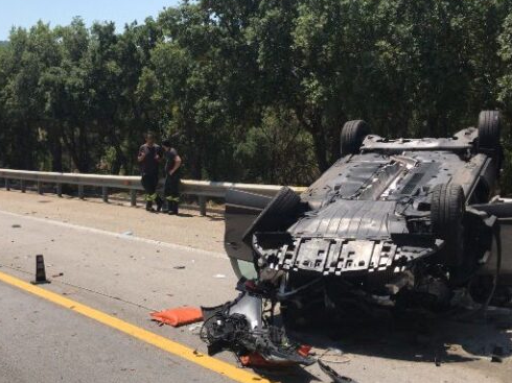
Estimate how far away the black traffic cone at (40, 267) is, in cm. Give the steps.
Edges: (36, 254), (42, 284)
Actual size ≈ 36.6 cm
Size in the image = √((42 - 36)² + (284 - 254)²) = 31 px
Focal length ≈ 690 px
Distance = focal length × actual size / size in the image = 690 × 36.6 / 31 = 814.6 cm
